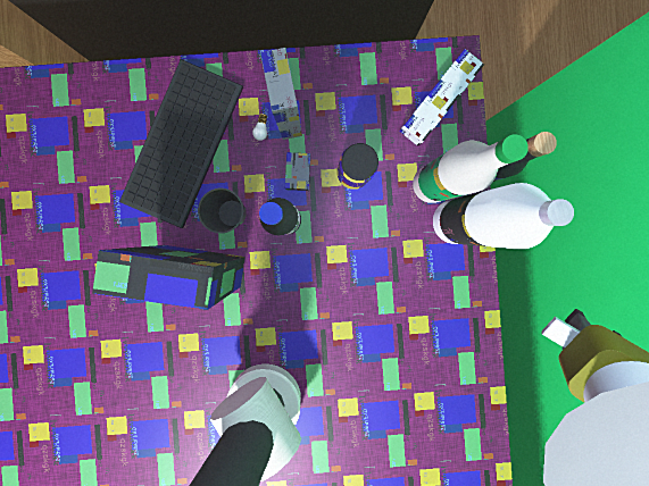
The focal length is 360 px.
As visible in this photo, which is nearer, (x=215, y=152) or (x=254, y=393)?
(x=254, y=393)

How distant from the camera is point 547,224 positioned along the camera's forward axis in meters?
0.412

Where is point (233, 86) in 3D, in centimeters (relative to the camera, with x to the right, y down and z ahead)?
(-17.5, -30.1, 68.0)

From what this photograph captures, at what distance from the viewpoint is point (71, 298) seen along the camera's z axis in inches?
27.69

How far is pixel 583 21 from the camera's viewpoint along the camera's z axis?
4.569 feet

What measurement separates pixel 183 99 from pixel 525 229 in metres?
0.626

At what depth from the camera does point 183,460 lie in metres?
0.716

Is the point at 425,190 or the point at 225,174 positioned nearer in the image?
the point at 425,190

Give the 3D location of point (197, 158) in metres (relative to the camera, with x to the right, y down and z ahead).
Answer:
(-0.244, -0.163, 0.683)

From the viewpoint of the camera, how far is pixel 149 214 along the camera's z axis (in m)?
0.687

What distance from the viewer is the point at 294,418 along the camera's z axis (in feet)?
2.237

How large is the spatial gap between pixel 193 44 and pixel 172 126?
0.566 metres

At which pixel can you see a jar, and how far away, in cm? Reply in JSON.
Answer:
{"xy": [357, 166], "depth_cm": 59.2}

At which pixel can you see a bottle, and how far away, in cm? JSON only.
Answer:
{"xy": [466, 168], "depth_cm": 49.0}

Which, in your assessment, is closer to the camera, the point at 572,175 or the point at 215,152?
the point at 215,152

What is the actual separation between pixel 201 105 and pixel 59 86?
0.286 m

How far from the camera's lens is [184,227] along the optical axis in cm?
70.3

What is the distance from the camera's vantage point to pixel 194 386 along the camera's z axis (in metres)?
0.712

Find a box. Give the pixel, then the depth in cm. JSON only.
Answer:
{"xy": [168, 275], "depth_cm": 49.4}

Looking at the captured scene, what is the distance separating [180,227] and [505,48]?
141.7cm
